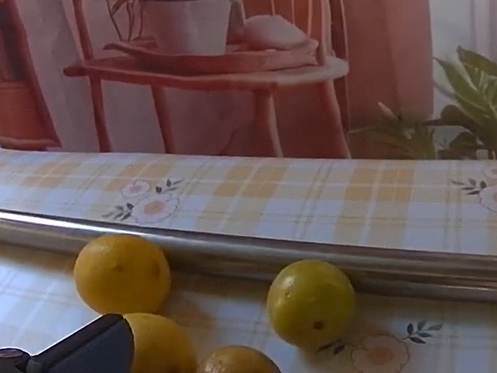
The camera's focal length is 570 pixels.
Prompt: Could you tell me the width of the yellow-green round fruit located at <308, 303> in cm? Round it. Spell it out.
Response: Five centimetres

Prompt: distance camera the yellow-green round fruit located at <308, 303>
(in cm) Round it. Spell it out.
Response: Twenty-nine centimetres

